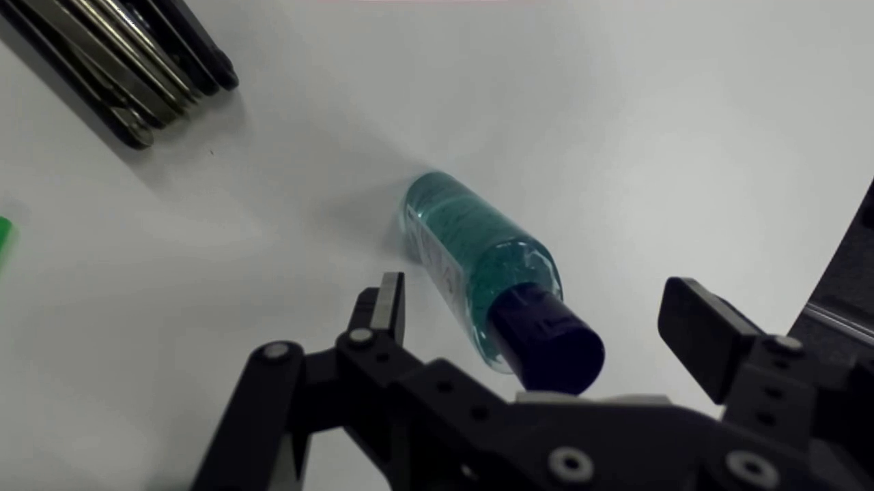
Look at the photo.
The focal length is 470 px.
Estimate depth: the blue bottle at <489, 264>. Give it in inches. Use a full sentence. Along the camera's viewing axis, the blue bottle at <489, 264> is 5.4 inches out.
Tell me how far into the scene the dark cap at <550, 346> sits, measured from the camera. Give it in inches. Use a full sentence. The dark cap at <550, 346> sits 4.7 inches from the camera.
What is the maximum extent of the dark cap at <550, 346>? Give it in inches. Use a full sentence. The length of the dark cap at <550, 346> is about 1.3 inches.
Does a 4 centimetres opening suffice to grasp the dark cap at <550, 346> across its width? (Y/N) Y
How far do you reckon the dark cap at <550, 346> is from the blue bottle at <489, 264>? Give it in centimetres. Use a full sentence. The real-world distance between the dark cap at <550, 346> and the blue bottle at <489, 264> is approximately 3.1 centimetres.
